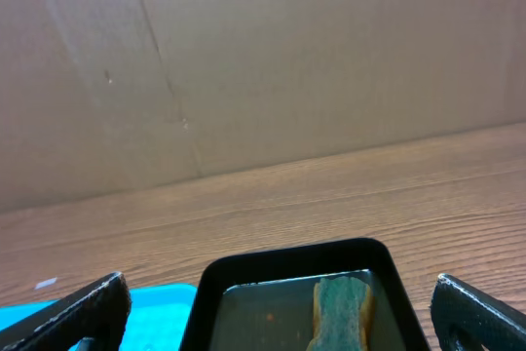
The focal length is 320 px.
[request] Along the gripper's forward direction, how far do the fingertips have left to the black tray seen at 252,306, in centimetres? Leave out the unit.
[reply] 16.6
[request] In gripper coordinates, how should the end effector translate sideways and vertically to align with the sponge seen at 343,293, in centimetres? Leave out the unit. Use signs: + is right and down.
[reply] [5.6, 13.9]
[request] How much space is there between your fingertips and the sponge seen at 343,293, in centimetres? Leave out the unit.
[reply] 20.3
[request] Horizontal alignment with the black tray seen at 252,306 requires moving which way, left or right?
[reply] left
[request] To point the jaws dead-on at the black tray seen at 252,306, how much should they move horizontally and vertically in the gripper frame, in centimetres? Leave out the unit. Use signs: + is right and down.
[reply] [-2.8, 18.7]
